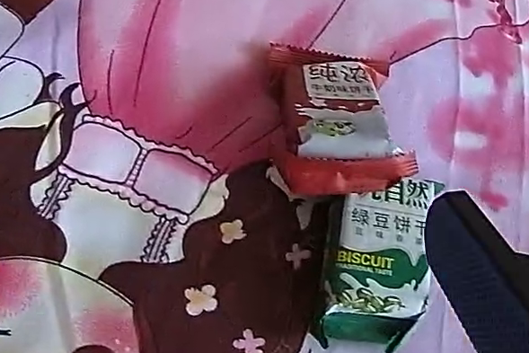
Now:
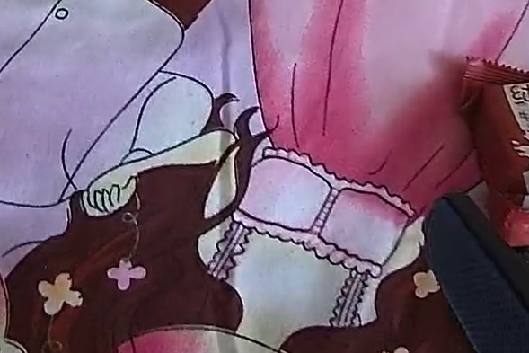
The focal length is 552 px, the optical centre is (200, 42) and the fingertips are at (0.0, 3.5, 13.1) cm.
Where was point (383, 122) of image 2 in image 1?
[190, 97]
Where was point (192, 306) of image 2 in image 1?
[25, 241]
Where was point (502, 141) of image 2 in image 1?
[291, 107]
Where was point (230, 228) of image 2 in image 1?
[56, 179]
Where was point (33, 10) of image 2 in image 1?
out of view
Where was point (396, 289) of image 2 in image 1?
[204, 235]
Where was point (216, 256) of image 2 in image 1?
[45, 201]
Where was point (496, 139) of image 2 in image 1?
[289, 107]
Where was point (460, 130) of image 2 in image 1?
[268, 106]
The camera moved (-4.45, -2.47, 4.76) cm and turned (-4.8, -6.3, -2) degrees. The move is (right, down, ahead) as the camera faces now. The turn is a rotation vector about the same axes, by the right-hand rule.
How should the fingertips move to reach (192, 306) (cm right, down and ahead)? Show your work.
Match in image 1: (25, 241)
Lens distortion: large, but it has little effect on this depth
With the camera's turn undone = (25, 241) rotated by (4.8, 6.3, 2) degrees = (88, 181)
Parallax in y = 181 - 306 = -125 px
Pixels from centre = 181 - 42 = 139 px
Depth = (focal length * move down - pixels from centre * move ahead) / parallax = (552 * (-2.47) - 139 * 4.76) / (-125) = (-1363.44 - 661.64) / (-125) = -2025.08 / (-125) = 16.2 cm
Right of the camera ~ -0.3 cm
Down from the camera ~ 8.4 cm
Offset = (right, down, depth) - fingertips = (-0.3, 8.4, 16.2) - (0.0, 3.5, 13.1) = (-0.3, 4.9, 3.1) cm
Between the fingers? no
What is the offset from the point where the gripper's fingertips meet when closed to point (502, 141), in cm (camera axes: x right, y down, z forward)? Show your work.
Match in image 1: (291, 107)
Lens distortion: too large to triangulate
Estimated depth ~ 16.6 cm
Right of the camera ~ 10.3 cm
Down from the camera ~ 3.4 cm
Offset = (right, down, depth) - fingertips = (10.3, 3.4, 16.6) - (0.0, 3.5, 13.1) = (10.3, -0.1, 3.5) cm
Between the fingers? no
